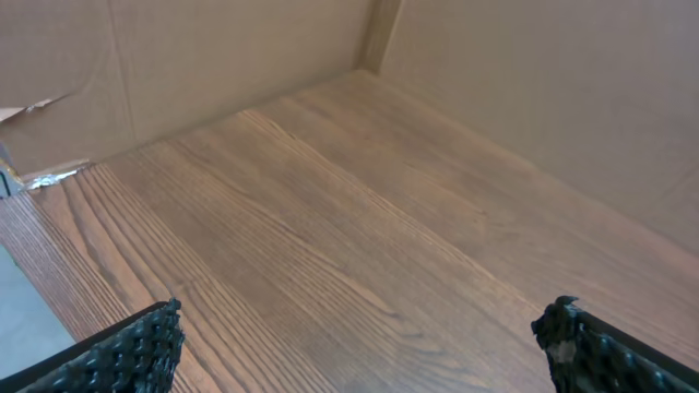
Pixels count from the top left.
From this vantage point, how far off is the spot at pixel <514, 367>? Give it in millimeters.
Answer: roughly 431 mm
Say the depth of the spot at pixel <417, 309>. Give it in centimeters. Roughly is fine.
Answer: roughly 46 cm
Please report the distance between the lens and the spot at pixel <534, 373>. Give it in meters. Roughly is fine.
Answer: roughly 0.43 m
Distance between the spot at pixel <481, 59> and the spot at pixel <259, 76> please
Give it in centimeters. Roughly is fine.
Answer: roughly 47 cm
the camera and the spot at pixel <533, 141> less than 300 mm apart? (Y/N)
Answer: N
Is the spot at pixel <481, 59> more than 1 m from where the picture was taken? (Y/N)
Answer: N
